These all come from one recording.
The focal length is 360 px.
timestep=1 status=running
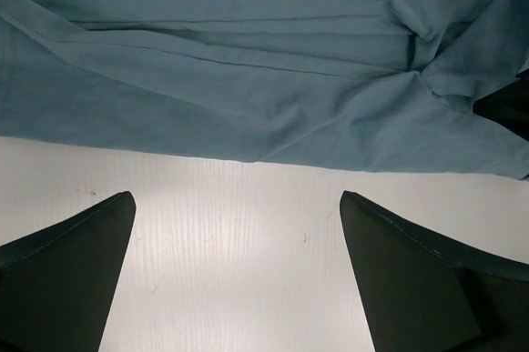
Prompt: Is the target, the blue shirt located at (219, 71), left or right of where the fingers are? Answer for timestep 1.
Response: With the gripper as reference, the blue shirt located at (219, 71) sits to the left.

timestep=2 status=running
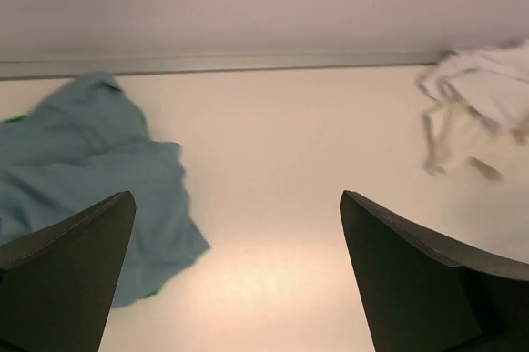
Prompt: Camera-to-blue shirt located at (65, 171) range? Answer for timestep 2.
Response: By my estimate, the blue shirt located at (65, 171) is 38.8 centimetres from the camera.

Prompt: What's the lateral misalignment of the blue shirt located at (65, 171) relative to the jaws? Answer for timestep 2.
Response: Laterally, the blue shirt located at (65, 171) lies away from the gripper tips by 18.9 centimetres to the left.

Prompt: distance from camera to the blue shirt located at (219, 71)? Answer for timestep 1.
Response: Along the camera's viewing axis, the blue shirt located at (219, 71) is 29.3 centimetres out.

